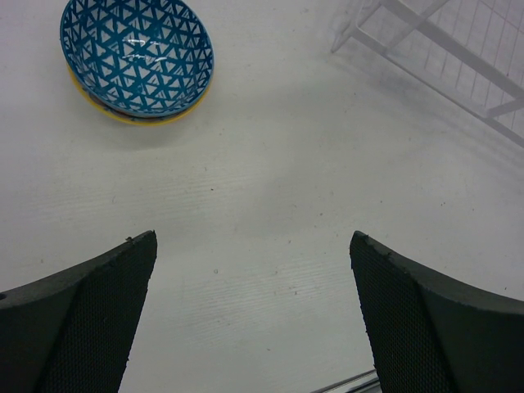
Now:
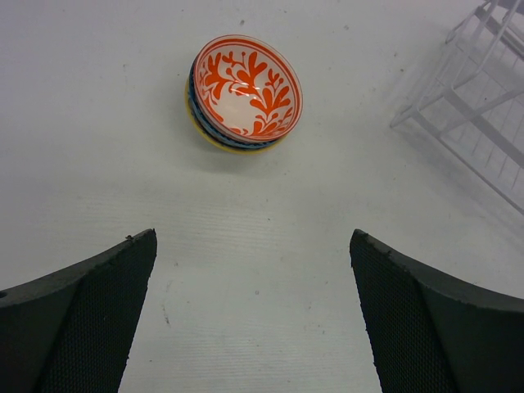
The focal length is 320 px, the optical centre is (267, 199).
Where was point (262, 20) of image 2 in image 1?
out of view
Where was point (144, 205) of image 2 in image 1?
[61, 209]
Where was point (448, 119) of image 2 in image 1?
[395, 29]
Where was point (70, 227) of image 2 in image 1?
out of view
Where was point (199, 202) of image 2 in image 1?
[126, 190]
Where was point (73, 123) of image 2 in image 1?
out of view
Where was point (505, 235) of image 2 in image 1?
[468, 146]
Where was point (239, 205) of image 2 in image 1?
[174, 182]
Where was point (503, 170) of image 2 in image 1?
[460, 76]
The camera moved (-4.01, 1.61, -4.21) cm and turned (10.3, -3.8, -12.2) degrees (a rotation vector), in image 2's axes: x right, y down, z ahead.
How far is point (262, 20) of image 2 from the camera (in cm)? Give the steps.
Same point in image 1: out of view, so can't triangulate
Estimated depth ≈ 43.5 cm
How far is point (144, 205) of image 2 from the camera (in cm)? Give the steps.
Same point in image 1: (61, 209)
Lens distortion: small
Corrected for the turn = (61, 209) rotated by (-10.3, 3.8, 12.2) degrees = (84, 225)
Parallax in x = 84 - 144 = -60 px
Pixels from centre = 84 - 267 = -183 px
Depth = (focal length · move right - pixels from centre · move ahead) / parallax = (320 · (-4.01) - (-183) · (-4.21)) / (-60) = (-1283.2 - 770.43) / (-60) = -2053.63 / (-60) = 34.2 cm
